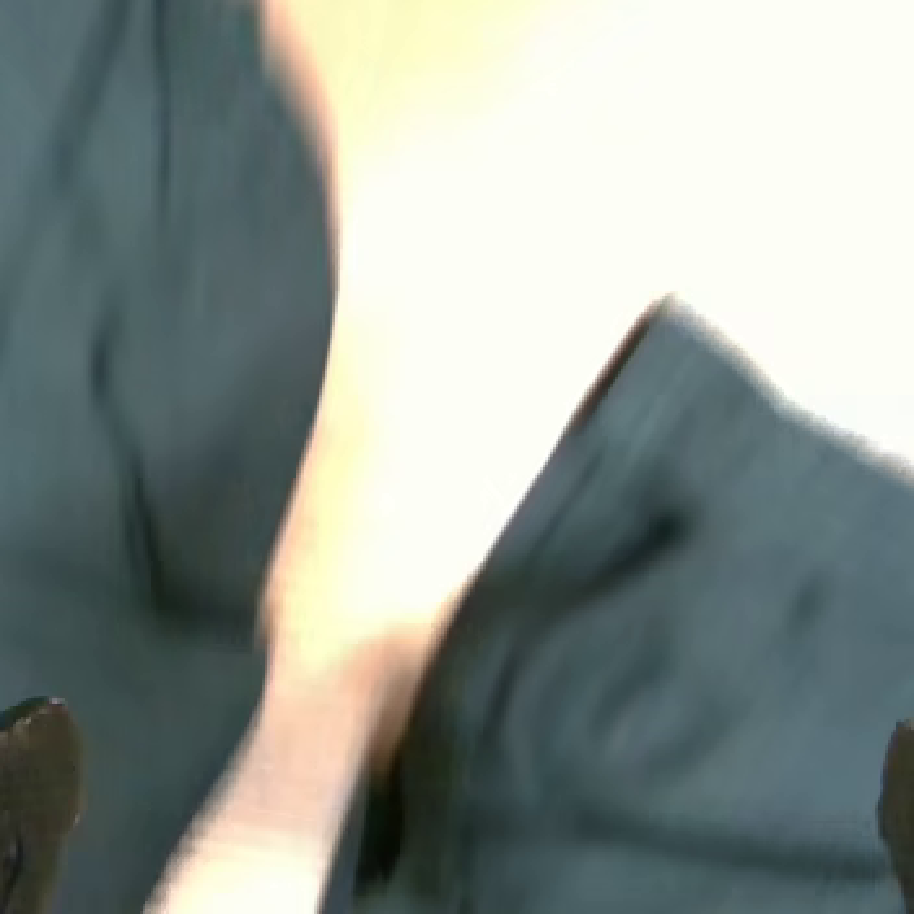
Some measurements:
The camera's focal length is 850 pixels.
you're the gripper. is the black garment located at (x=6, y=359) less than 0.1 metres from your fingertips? No
